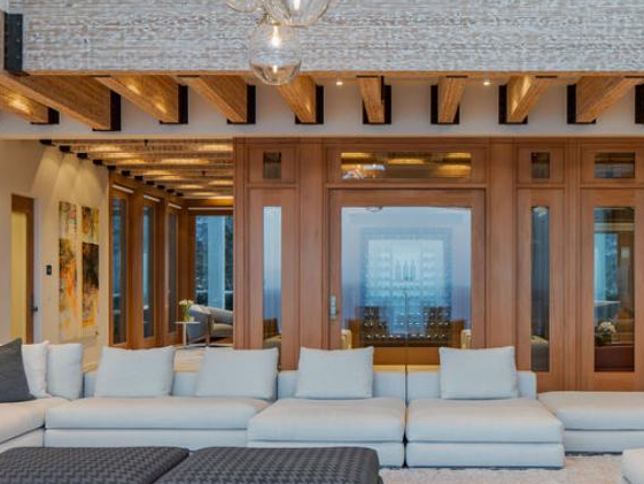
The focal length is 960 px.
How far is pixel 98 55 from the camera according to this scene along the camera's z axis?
23.0ft

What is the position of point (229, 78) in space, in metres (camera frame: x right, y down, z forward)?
(-0.82, -1.45, 8.63)

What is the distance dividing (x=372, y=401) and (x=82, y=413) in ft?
6.88

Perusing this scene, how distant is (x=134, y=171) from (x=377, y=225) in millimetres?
6269

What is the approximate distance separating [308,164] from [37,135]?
264 cm

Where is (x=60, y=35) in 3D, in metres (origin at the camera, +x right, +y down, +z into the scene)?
(-1.86, -1.48, 7.05)

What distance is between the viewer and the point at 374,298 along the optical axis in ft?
31.8

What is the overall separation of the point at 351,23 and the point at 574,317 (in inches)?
167

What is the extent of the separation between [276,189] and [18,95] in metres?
2.54

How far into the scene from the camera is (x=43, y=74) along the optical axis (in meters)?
7.19

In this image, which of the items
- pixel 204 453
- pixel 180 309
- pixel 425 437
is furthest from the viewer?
pixel 180 309

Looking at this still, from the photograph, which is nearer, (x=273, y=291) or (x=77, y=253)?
(x=273, y=291)

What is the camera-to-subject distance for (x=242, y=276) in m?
9.71

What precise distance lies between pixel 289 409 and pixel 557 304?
370 centimetres

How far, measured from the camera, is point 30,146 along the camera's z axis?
10889 millimetres

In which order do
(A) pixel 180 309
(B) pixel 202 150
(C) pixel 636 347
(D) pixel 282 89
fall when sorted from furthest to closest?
(A) pixel 180 309 > (B) pixel 202 150 > (C) pixel 636 347 > (D) pixel 282 89

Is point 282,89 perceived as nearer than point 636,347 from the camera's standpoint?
Yes

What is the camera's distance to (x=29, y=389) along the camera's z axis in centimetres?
766

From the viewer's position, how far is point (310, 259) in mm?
9668

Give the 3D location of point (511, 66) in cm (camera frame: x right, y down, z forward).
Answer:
(135, -125, 674)

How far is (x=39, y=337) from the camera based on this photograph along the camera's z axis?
36.8 ft

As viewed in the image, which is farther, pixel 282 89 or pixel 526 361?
pixel 526 361

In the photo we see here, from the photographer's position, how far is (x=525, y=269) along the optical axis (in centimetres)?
954
